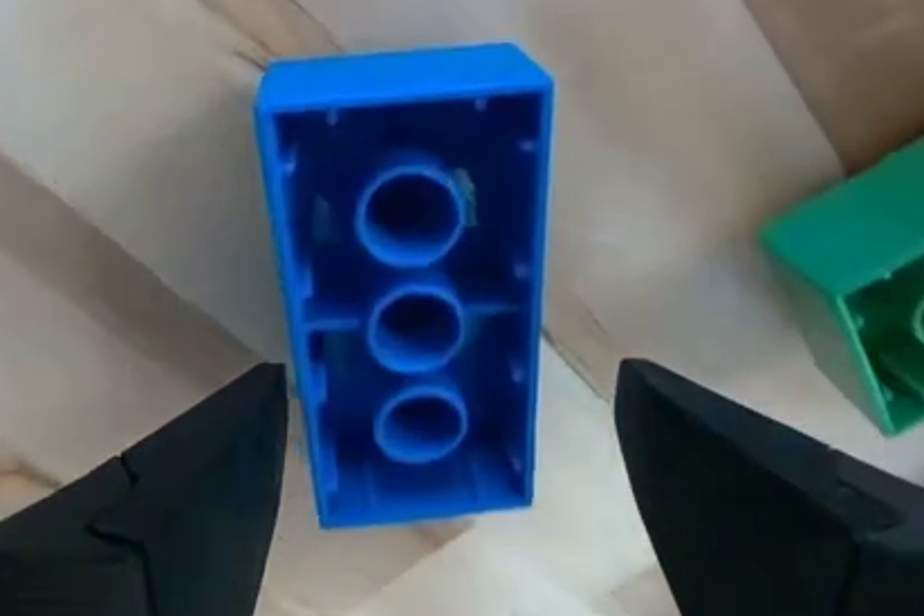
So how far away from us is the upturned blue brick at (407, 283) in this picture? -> 9.3 cm
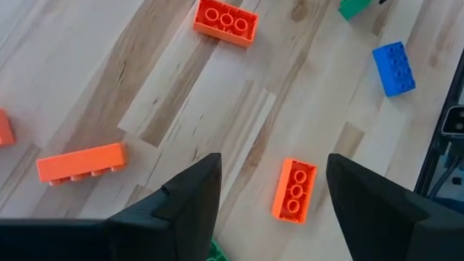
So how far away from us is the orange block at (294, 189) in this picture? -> 30.3 cm
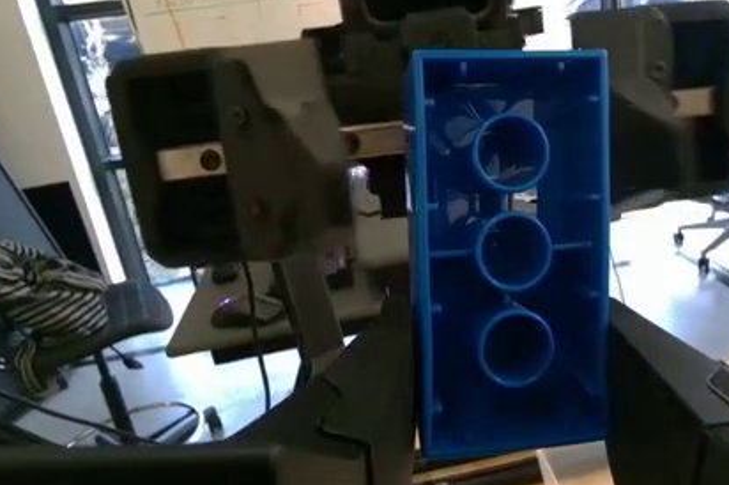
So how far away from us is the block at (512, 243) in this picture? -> 9.4 cm
